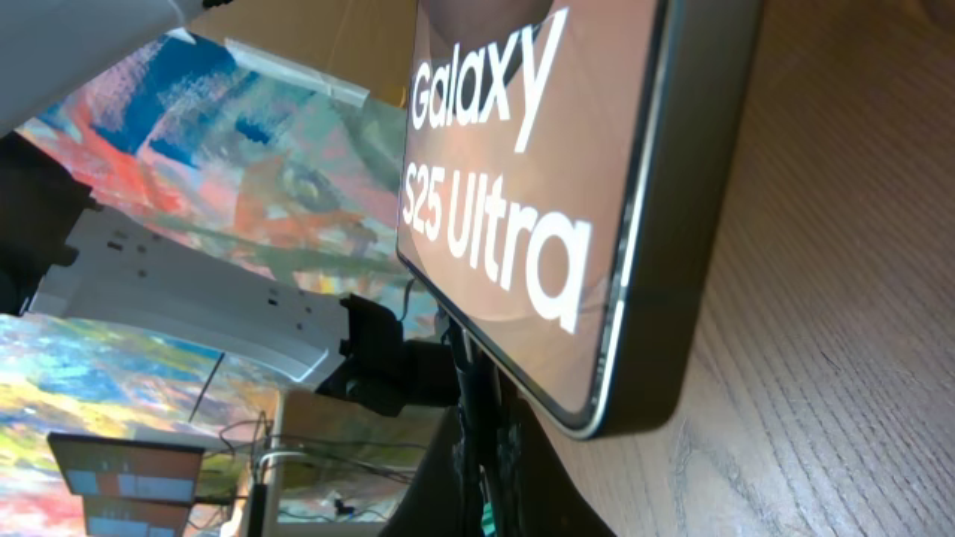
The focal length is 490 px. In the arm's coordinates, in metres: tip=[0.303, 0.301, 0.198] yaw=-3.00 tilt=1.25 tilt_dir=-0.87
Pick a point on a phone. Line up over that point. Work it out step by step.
Phone: at (575, 96)
Spot straight below the gripper: (922, 493)
Error right in the image: about 0.063 m (as if seen from straight overhead; perspective puts the point's pixel left of the landing spot)
Error up in the image: about 0.019 m
Image right, in the arm's axes = (cos(yaw), sin(yaw)) = (cos(-3.00), sin(-3.00)) = (-0.990, -0.141)
Image up, in the arm's axes = (-sin(yaw), cos(yaw)) = (0.141, -0.990)
Move = error right * image right + error up * image up = 0.063 * (-0.990, -0.141) + 0.019 * (0.141, -0.990) = (-0.060, -0.028) m
New position = tip + move = (0.303, 0.301) + (-0.060, -0.028) = (0.243, 0.273) m
Length of the move = sqrt((-0.060)^2 + (-0.028)^2) = 0.066 m
Lined up before the move (within 0.02 m)? 0.066 >= 0.02, so no
